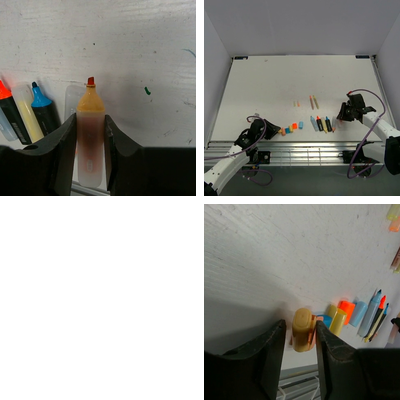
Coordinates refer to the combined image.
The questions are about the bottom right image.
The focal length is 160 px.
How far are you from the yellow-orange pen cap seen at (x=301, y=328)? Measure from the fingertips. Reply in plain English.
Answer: The distance separating the yellow-orange pen cap seen at (x=301, y=328) from the fingertips is 0.8 centimetres.
